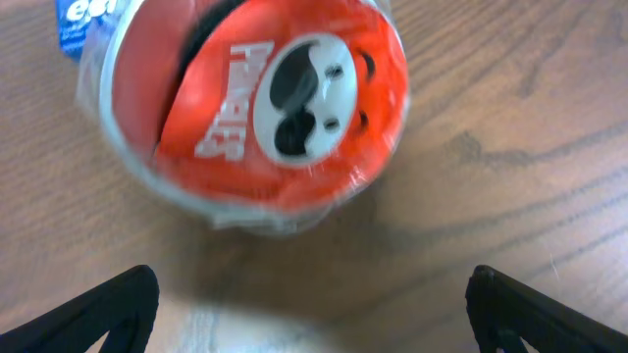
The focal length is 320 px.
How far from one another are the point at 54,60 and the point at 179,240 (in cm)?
12.5

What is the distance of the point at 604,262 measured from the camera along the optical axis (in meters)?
0.165

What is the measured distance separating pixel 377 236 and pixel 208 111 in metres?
0.109

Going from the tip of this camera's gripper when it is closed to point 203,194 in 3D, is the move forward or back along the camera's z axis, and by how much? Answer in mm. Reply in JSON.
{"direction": "back", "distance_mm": 29}

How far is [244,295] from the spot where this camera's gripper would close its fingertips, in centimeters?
7.0

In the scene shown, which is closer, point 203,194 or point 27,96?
point 203,194

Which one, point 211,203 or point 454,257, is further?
point 454,257

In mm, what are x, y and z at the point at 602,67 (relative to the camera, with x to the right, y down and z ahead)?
(177, -65, 192)

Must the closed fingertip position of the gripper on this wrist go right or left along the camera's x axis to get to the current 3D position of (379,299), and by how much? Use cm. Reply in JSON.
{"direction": "right", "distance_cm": 3.4}

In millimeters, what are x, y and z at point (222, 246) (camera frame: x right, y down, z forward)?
(-44, 36, 157)

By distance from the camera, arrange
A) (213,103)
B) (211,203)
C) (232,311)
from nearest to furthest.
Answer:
1. (211,203)
2. (213,103)
3. (232,311)

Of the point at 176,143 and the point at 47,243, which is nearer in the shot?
the point at 176,143

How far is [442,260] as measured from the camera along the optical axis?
0.529 feet

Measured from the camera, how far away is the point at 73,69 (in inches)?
6.88

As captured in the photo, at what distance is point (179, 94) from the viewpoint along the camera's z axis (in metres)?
0.088

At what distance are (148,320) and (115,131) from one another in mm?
56

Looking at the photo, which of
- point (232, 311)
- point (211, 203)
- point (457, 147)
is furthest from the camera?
point (457, 147)

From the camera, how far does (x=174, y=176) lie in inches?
2.67

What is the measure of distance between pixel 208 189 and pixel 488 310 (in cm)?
8.1

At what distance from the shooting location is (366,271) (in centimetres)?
15.8

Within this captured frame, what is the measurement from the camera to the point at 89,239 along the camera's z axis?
0.155 meters

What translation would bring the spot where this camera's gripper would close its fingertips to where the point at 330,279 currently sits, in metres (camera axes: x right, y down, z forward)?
(0.010, 0.017, 0.062)

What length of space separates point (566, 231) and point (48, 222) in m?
0.266

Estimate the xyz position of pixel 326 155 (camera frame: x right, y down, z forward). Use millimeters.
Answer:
(3, -4, 70)

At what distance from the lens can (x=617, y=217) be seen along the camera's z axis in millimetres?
171

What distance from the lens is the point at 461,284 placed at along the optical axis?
0.521ft

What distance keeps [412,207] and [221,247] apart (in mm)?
100
